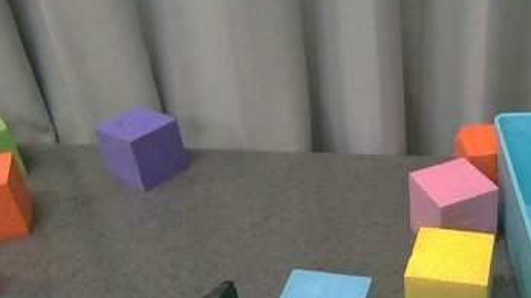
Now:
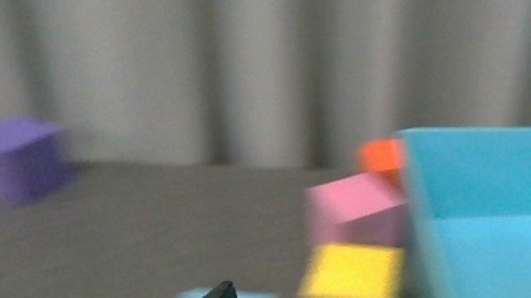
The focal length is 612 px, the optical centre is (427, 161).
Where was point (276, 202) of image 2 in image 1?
[373, 188]
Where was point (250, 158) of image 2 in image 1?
[349, 145]
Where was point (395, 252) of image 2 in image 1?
[491, 237]
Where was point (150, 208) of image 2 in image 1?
[257, 193]
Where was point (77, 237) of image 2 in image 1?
[193, 220]
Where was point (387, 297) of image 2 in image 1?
[483, 281]
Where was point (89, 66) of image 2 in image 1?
[200, 60]
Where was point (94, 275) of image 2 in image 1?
[208, 256]
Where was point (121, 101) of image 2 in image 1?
[229, 93]
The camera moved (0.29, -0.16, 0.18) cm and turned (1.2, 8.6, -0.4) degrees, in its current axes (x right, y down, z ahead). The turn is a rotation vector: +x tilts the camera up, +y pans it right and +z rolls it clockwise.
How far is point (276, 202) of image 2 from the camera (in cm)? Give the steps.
Match in image 1: (373, 188)
Lens distortion: small
Corrected for the turn = (373, 188) rotated by (-1.2, -8.6, 0.4) degrees = (278, 201)
Parallax in x = 278 - 276 = 2 px, too small to triangulate
Depth ≈ 62.4 cm
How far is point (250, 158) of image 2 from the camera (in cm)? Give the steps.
Match in image 1: (349, 145)
Lens distortion: small
Corrected for the turn = (349, 145) rotated by (-1.2, -8.6, 0.4) degrees = (253, 157)
Parallax in x = 253 - 250 = 3 px, too small to triangulate
Depth ≈ 71.5 cm
